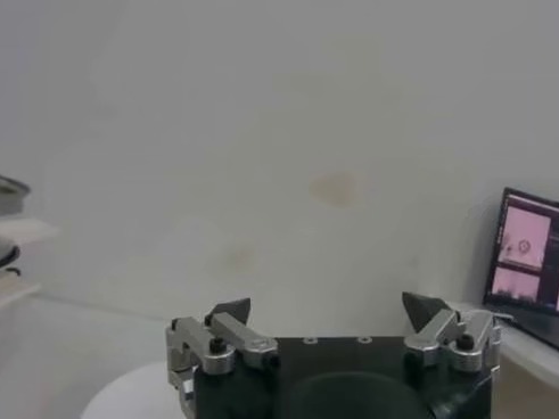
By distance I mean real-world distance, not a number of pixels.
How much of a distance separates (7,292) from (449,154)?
736 millimetres

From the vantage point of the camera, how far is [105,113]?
27.11 inches

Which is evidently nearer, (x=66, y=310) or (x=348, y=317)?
(x=66, y=310)

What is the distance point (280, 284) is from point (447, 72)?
54.1cm

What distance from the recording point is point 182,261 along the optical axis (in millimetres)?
713

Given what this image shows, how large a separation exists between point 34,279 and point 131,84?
38.2 centimetres

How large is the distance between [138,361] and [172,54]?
513 millimetres

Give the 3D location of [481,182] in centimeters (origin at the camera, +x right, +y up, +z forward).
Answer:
(42.6, 5.7, 75.8)

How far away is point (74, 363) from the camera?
51.2 cm

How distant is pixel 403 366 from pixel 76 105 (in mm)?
717

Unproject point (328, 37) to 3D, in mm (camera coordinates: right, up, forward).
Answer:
(94, 326, 708)

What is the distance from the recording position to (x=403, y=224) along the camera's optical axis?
2.458 feet

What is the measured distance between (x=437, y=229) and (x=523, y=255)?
180 mm

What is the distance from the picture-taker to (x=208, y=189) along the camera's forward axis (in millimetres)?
709

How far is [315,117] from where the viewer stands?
716mm

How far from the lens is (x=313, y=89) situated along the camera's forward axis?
0.712m

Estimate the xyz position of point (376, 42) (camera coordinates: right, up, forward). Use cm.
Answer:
(18.8, 32.3, 71.7)

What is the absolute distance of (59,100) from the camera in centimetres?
68.3

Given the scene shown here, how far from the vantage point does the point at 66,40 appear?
0.674 m

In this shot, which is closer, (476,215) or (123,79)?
(123,79)
